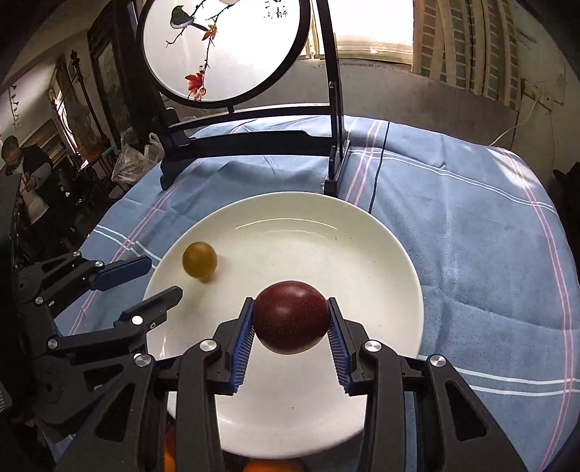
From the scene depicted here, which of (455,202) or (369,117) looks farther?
(369,117)

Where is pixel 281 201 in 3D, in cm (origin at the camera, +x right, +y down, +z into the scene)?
(-1.1, -5.3, 25.3)

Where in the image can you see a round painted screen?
(221, 51)

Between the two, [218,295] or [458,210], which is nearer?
[218,295]

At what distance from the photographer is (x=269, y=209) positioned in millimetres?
255

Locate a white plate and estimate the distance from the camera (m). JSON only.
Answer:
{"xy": [381, 261], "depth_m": 0.195}

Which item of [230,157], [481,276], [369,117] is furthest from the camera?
[369,117]

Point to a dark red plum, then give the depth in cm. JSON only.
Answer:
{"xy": [290, 316], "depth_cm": 10.1}

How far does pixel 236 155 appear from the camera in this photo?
36.5 cm

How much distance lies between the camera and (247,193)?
0.330 m

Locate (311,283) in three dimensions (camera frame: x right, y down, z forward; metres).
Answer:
(0.019, 0.034, 0.208)

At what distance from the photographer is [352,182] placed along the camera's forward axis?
0.308 metres

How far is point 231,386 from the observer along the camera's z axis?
2.44 inches

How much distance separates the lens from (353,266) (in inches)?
8.26

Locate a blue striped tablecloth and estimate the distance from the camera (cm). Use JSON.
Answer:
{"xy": [471, 236], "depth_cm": 21.1}

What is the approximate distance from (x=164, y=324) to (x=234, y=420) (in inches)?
4.56

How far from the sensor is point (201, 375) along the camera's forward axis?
60 millimetres

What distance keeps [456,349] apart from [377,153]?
0.330 metres

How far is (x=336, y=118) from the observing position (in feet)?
0.848

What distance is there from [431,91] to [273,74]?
2.558 feet

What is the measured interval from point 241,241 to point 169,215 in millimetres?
153
